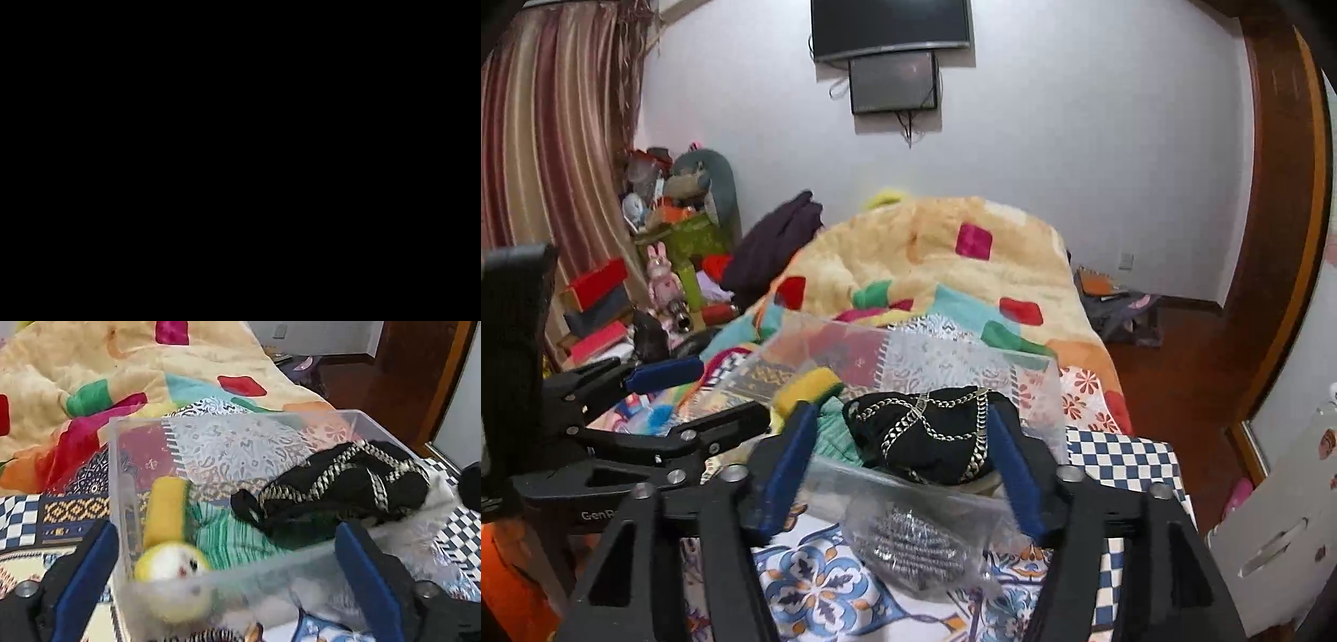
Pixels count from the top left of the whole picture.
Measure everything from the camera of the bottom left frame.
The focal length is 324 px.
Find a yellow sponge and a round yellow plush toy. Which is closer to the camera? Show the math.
Yellow sponge: at (165, 503), depth ≈ 22.5 cm
Round yellow plush toy: at (170, 566), depth ≈ 16.7 cm
Depths: 16.7 < 22.5
Closer to the camera: round yellow plush toy
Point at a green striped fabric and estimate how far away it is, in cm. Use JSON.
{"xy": [228, 535], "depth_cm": 22.0}
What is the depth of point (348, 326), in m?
2.06
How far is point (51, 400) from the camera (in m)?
0.57
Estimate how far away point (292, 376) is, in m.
1.52
